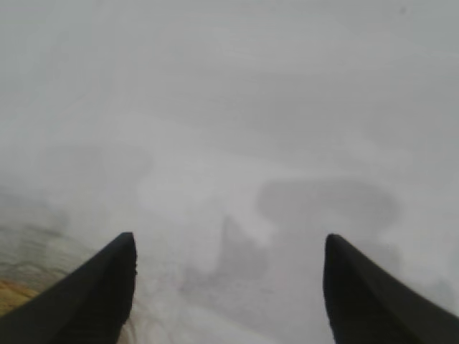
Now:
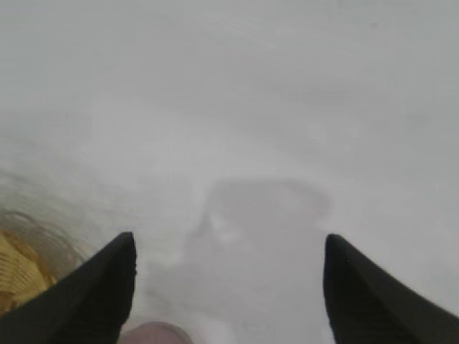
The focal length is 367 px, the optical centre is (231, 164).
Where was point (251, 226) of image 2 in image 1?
[303, 262]
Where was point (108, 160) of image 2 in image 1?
[145, 207]
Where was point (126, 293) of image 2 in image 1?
on the gripper
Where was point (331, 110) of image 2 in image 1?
[376, 121]
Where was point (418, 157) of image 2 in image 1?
out of view
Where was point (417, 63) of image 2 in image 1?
out of view
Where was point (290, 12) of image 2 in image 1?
[313, 23]
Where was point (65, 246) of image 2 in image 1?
hidden
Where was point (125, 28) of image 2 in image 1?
[147, 70]
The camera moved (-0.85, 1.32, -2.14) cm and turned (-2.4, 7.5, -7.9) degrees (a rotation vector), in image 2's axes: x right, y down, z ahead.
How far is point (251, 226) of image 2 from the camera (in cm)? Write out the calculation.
Same point in image 1: (303, 262)
Lens distortion: small
Without the rotation = (303, 262) rotated by (2.4, -7.5, 7.9) degrees = (241, 250)
Parallax in y = 250 - 226 = 24 px
Pixels from centre = 250 - 164 = 86 px
Depth = (focal length × move down - pixels from centre × move ahead) / parallax = (367 × 1.32 - 86 × (-2.14)) / 24 = (484.44 - (-184.04)) / 24 = 668.48 / 24 = 27.9 cm
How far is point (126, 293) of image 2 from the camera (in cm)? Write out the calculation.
Same point in image 1: it moves with the camera, so can't triangulate
Depth ≈ 11.1 cm
